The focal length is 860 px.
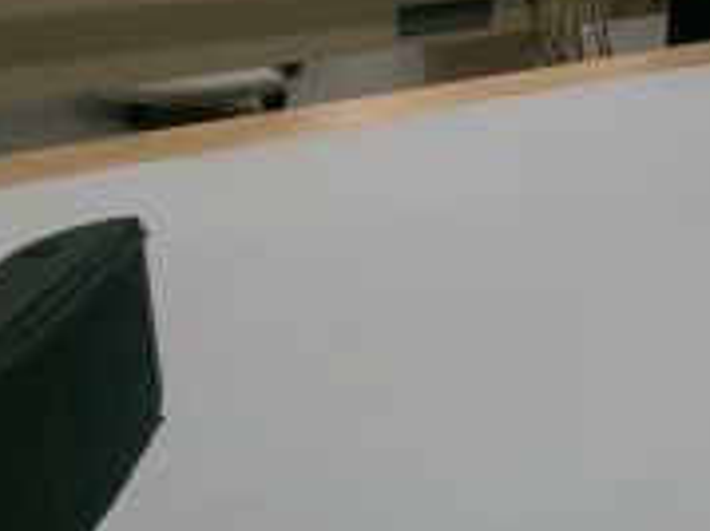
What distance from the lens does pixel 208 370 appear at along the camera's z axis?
0.963ft

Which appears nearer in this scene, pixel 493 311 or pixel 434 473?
pixel 434 473

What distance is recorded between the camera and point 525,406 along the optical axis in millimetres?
268

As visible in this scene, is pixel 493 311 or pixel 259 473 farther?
pixel 493 311

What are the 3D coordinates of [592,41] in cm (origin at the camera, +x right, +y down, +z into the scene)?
(51.0, -48.0, 177.0)

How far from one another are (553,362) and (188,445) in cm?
11.8

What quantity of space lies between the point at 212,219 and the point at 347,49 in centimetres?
126.5

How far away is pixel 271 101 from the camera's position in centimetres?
217.8

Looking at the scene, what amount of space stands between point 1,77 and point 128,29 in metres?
0.202

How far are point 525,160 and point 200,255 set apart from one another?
0.572 feet

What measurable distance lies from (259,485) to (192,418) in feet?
0.123

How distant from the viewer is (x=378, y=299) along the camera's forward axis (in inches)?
12.86

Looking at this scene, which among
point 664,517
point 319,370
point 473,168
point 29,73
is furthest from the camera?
point 29,73

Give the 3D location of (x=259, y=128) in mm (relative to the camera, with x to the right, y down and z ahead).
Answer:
(-56, -84, 533)

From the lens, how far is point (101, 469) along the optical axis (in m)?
0.087

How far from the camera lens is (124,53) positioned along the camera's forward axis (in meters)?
1.443

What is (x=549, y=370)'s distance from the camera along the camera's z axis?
28.3cm

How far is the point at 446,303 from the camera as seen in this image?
0.323 m

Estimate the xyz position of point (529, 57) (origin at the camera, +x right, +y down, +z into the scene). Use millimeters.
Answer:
(373, -445, 1784)

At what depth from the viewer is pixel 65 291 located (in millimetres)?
80

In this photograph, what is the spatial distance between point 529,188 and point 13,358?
356 mm

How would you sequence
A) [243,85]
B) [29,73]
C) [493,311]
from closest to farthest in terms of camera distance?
[493,311] < [29,73] < [243,85]

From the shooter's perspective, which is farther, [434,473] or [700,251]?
[700,251]
